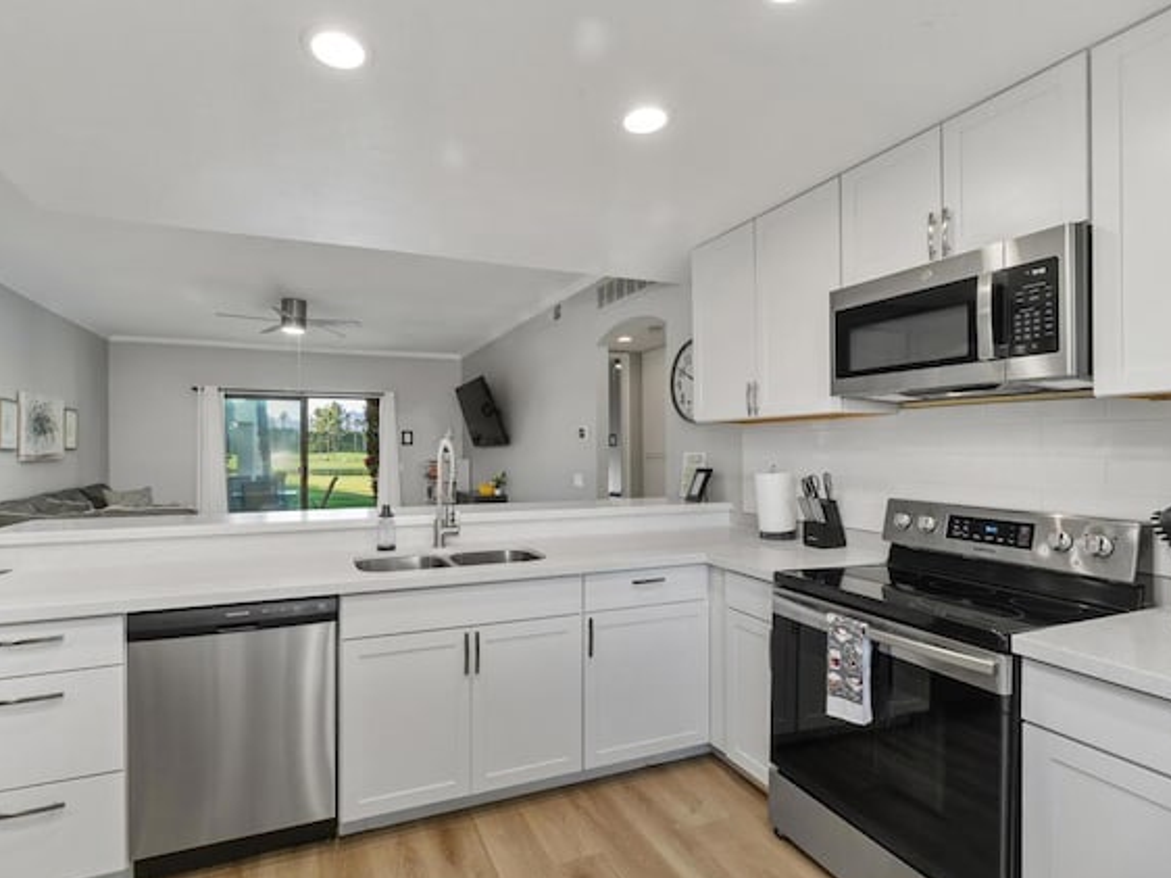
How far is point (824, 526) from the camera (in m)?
2.447
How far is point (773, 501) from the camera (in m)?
2.667
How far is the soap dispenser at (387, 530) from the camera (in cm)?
249.2
